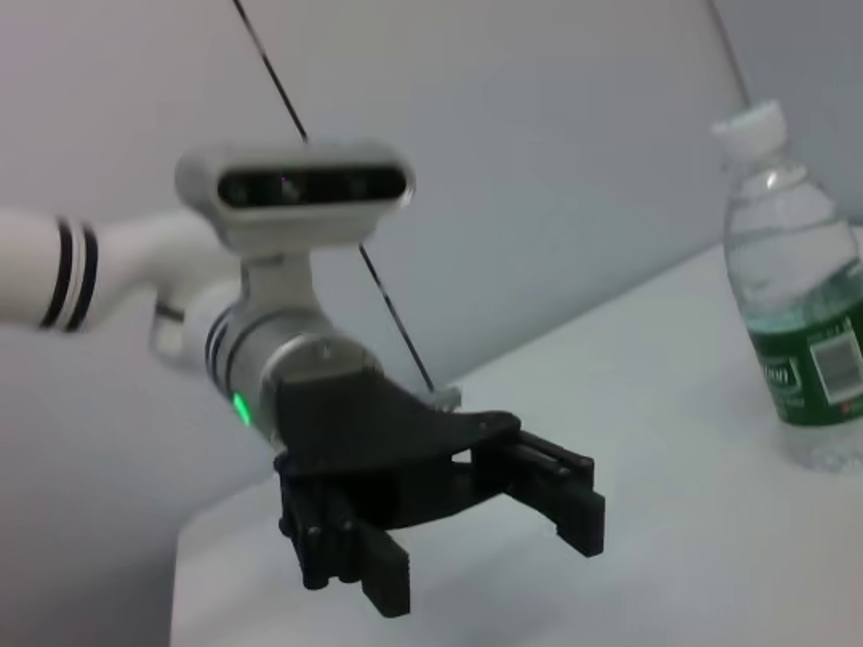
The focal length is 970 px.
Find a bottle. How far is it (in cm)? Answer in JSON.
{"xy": [794, 268], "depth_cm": 43.8}
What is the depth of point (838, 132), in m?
0.768
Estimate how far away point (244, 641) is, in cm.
56.5
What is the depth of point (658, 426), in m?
0.605
